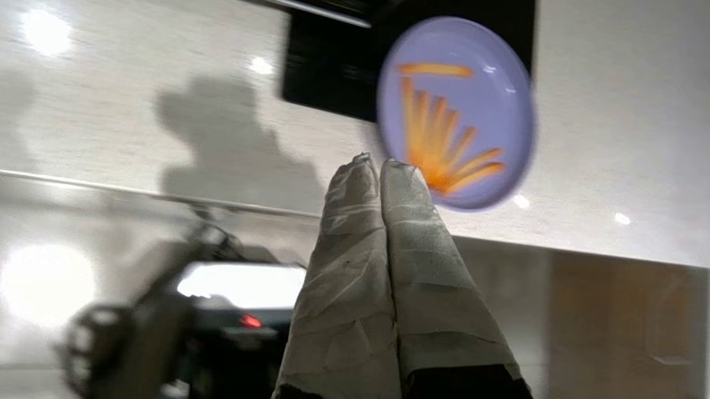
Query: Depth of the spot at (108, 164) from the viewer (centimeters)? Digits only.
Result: 37.2
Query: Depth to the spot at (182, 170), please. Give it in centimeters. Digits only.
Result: 40.0
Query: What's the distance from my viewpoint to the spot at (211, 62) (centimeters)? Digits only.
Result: 41.4
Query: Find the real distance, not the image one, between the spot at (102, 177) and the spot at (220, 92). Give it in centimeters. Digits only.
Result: 11.7
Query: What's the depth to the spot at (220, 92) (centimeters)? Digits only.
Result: 41.8
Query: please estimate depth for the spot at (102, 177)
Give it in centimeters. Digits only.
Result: 36.9
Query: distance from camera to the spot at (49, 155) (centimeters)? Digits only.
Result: 35.3
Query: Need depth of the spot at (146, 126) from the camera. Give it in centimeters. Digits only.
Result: 38.8
